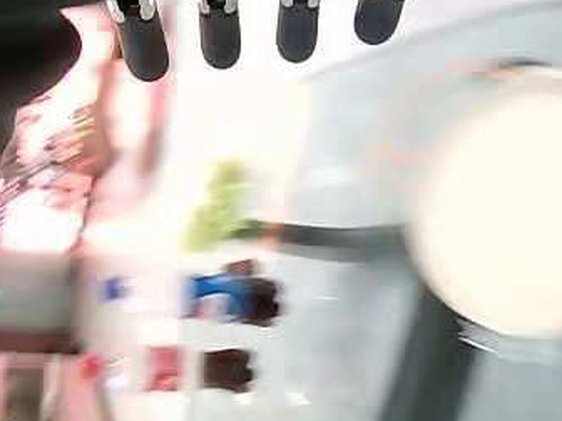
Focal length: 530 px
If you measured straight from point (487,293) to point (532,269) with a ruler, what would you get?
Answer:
39 mm
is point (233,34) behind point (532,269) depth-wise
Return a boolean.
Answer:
false
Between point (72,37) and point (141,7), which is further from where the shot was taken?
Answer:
point (141,7)
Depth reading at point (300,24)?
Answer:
179 mm
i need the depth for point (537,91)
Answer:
420 mm
